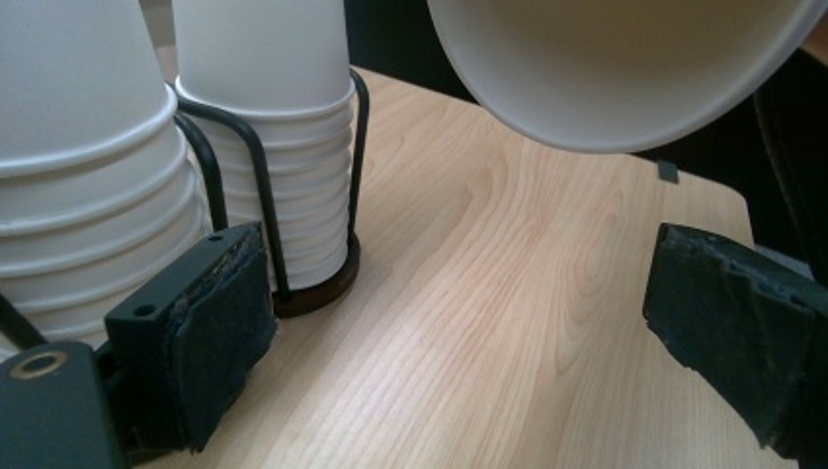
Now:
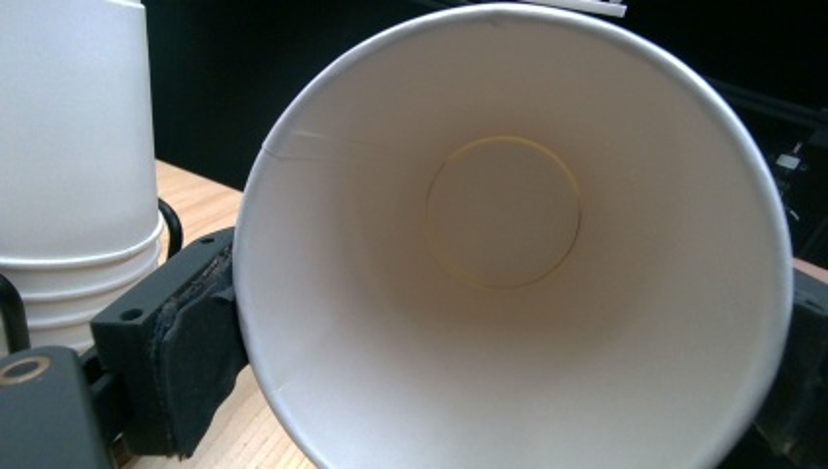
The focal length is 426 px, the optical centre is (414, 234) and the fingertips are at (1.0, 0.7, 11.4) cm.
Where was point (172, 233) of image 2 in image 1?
[361, 99]
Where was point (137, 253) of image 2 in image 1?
[334, 111]
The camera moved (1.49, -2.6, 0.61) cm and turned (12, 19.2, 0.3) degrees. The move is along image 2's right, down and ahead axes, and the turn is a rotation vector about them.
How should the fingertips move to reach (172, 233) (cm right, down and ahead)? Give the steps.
In image 1: (361, 99)
Lens distortion: small
Without the rotation = (361, 99) rotated by (-12, -19.2, -0.3) degrees = (209, 185)
Disparity in y = 185 − 233 = -48 px
Pixels from centre = 185 − 234 = -49 px
Depth = (focal length × move down − pixels from centre × move ahead) ÷ disparity = (426 × (-2.6) − (-49) × 0.61) ÷ (-48) = (-1107.6 − (-29.89)) ÷ (-48) = -1077.71 ÷ (-48) = 22.5 cm
Right of the camera = (x − centre x) × depth ÷ focal length = (172 − 414) × 22.5 ÷ 426 = -12.8 cm
Down from the camera = (y − centre y) × depth ÷ focal length = (233 − 234) × 22.5 ÷ 426 = -0.1 cm
Offset = (right, down, depth) − fingertips = (-12.8, -0.1, 22.5) − (1.0, 0.7, 11.4) = (-13.8, -0.8, 11.1) cm
Would closing now pinch that exact spot? no
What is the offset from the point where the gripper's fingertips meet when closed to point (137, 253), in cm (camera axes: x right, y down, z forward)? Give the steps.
In image 1: (334, 111)
Lens distortion: small
Without the rotation = (334, 111) rotated by (-12, -19.2, -0.3) degrees = (176, 196)
Disparity in y = 196 − 253 = -57 px
Pixels from centre = 196 − 234 = -38 px
Depth = (focal length × move down − pixels from centre × move ahead) ÷ disparity = (426 × (-2.6) − (-38) × 0.61) ÷ (-57) = (-1107.6 − (-23.18)) ÷ (-57) = -1084.42 ÷ (-57) = 19.0 cm
Right of the camera = (x − centre x) × depth ÷ focal length = (137 − 414) × 19.0 ÷ 426 = -12.4 cm
Down from the camera = (y − centre y) × depth ÷ focal length = (253 − 234) × 19.0 ÷ 426 = 0.8 cm
Offset = (right, down, depth) − fingertips = (-12.4, 0.8, 19.0) − (1.0, 0.7, 11.4) = (-13.4, 0.1, 7.6) cm
Would closing now pinch that exact spot? no
